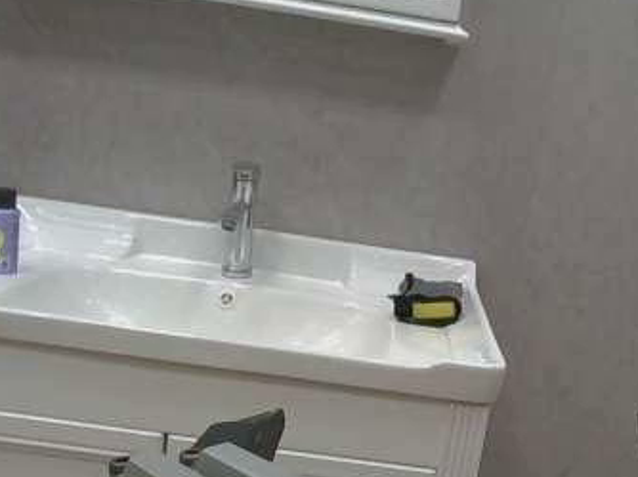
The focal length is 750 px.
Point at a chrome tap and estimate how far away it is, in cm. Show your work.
Location: (247, 172)
Opposite edges: (234, 277), (243, 163)
Span in pixels = √((243 − 234)² + (277 − 163)²) = 114 px
True span ≈ 19.5 cm
Depth = focal length × true span / span in pixels = 750 × 19.5 / 114 = 128.3 cm
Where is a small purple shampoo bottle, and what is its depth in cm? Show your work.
Location: (0, 258)
Opposite edges: (0, 274), (3, 188)
Span in pixels = √((3 − 0)² + (274 − 188)²) = 86 px
True span ≈ 12.6 cm
Depth = focal length × true span / span in pixels = 750 × 12.6 / 86 = 109.9 cm
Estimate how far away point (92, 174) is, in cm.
128.4
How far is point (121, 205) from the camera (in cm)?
129.7
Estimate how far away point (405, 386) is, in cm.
88.5
